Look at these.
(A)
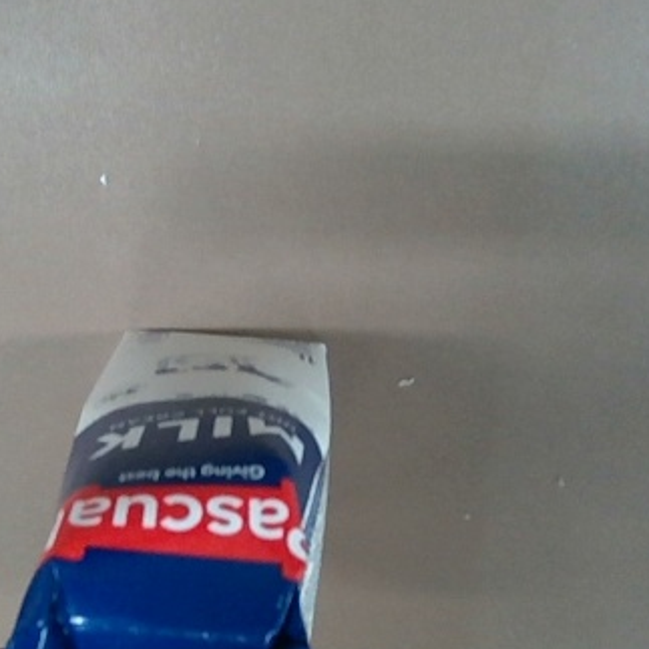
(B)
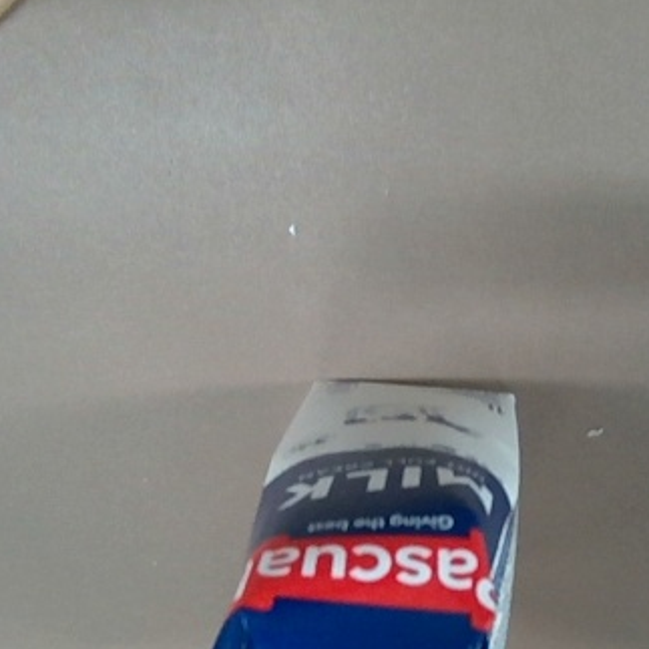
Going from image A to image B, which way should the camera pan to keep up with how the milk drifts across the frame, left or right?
right
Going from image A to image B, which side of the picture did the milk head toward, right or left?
right
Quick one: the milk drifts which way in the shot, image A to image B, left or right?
right
